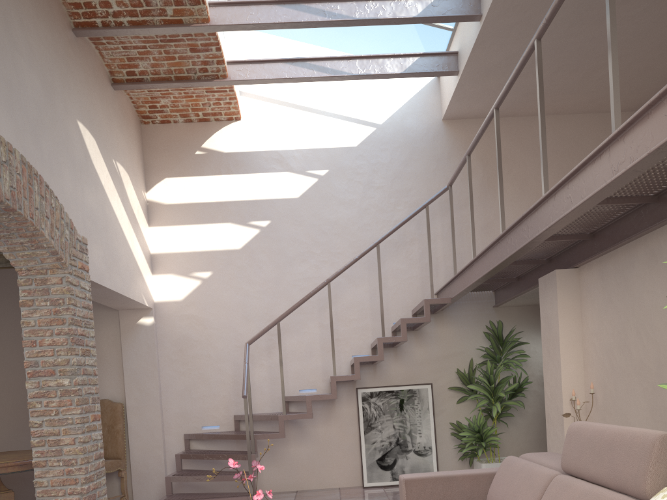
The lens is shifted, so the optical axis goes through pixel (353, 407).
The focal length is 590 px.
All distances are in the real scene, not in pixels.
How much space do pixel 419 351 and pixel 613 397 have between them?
3011mm

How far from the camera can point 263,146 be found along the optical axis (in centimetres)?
688

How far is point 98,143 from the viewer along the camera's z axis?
17.8ft

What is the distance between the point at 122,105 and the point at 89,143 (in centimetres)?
128

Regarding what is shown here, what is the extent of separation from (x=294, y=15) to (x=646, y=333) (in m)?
3.96

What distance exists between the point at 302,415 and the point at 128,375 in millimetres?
2240

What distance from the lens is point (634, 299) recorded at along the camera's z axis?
3.92 meters

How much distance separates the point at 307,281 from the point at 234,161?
1.62m

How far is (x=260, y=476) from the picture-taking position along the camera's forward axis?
700cm

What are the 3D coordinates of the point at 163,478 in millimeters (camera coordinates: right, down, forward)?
(-2204, 827, 6861)

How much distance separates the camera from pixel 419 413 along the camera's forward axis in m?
6.93

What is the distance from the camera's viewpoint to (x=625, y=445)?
2322mm

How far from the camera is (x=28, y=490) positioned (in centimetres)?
689

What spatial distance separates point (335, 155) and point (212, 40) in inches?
73.8

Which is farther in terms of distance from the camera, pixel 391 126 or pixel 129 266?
pixel 391 126

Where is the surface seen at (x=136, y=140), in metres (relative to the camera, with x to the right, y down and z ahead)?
(-2.42, -2.98, 6.58)

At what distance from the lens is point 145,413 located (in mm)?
6831

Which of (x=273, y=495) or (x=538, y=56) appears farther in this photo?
(x=273, y=495)

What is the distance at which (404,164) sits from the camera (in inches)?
274

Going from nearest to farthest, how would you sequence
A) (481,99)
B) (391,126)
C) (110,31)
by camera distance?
(110,31) → (481,99) → (391,126)

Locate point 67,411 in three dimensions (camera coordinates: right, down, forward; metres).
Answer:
(-2.23, 0.03, 4.59)

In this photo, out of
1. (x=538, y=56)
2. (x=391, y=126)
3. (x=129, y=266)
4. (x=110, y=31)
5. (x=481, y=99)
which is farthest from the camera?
(x=391, y=126)

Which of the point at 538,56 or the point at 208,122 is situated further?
the point at 208,122
